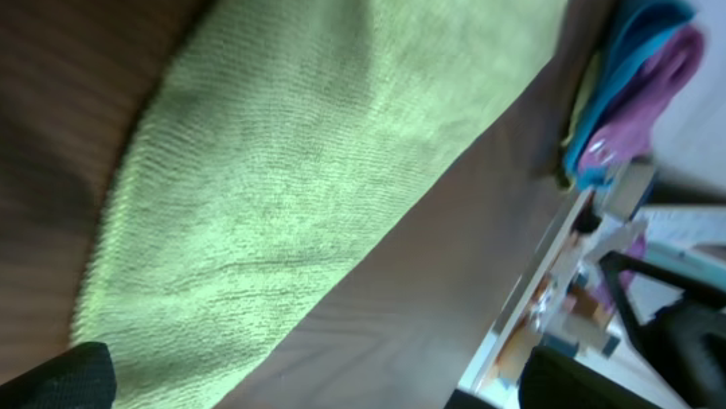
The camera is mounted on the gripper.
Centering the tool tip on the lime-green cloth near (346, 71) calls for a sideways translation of 1.3 cm right.
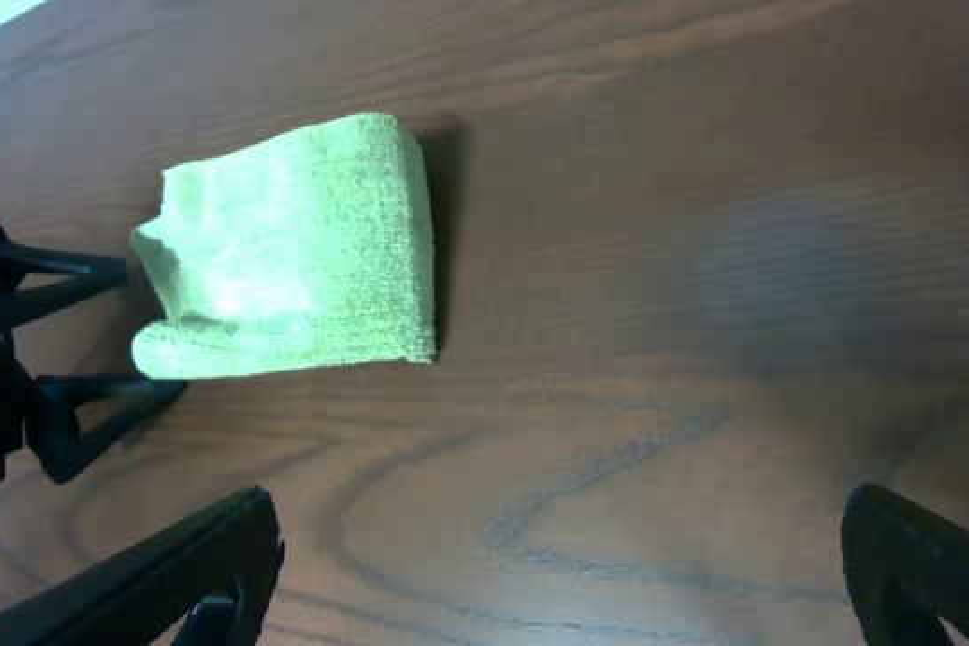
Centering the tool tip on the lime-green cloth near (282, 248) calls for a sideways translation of 13.4 cm left.
